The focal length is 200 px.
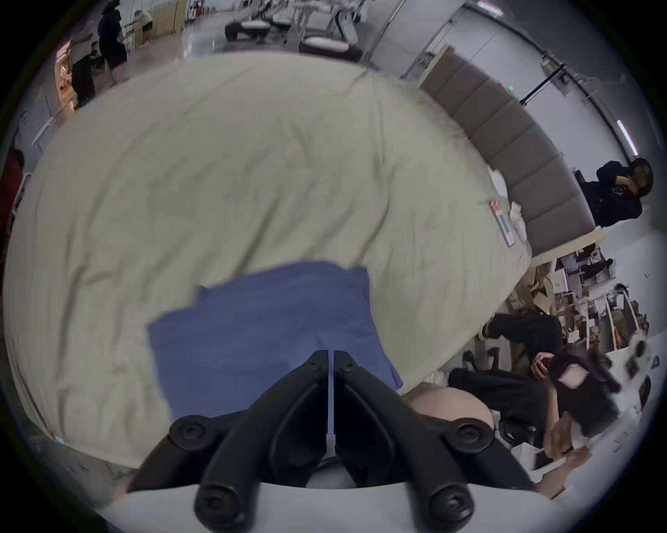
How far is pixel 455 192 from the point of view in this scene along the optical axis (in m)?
0.408

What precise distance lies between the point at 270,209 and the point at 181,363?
213 mm

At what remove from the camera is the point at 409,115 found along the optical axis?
484 millimetres

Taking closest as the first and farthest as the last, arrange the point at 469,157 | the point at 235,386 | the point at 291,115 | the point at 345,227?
the point at 235,386 < the point at 345,227 < the point at 291,115 < the point at 469,157

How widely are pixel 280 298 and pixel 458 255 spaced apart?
0.333 m

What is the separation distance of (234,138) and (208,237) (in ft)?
0.623

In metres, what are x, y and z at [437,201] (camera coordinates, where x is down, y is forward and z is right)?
(-0.138, 0.364, 0.219)

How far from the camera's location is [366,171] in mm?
317

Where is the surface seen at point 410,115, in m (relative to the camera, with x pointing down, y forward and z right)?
(-0.499, 0.488, 0.251)

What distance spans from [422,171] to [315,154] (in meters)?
0.248

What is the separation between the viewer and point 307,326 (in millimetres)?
201

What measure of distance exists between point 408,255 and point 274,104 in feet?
1.353

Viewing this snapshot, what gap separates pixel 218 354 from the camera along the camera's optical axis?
166mm

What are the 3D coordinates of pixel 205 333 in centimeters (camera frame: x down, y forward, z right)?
(6.8, 16.9, -13.2)

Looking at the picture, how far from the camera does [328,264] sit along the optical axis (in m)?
0.236

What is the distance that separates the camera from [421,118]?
51.2cm

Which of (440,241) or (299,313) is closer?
(299,313)

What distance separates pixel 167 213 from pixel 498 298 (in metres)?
0.644

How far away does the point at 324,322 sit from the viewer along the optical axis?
20.7 centimetres

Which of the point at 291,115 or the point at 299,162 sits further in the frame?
the point at 291,115

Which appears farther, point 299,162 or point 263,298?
point 299,162

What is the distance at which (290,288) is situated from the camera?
0.683 ft

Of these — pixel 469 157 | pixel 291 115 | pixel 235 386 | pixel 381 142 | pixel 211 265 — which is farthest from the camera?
pixel 469 157
